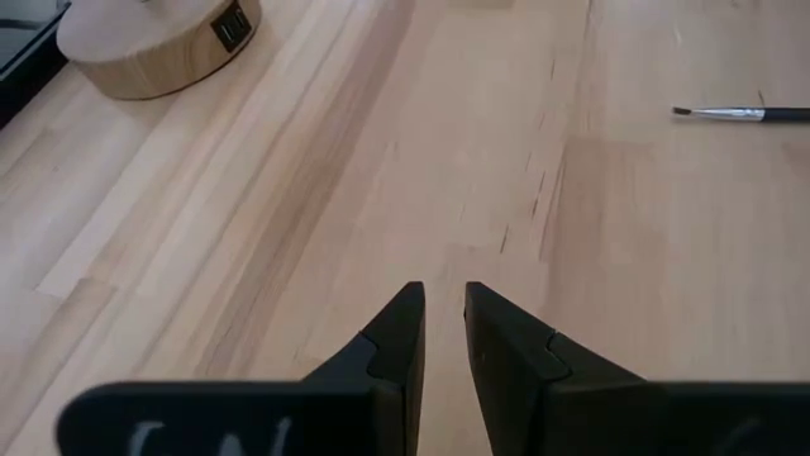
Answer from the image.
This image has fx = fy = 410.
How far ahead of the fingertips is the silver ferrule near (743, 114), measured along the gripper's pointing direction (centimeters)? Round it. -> 11 centimeters
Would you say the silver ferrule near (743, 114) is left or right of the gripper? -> right
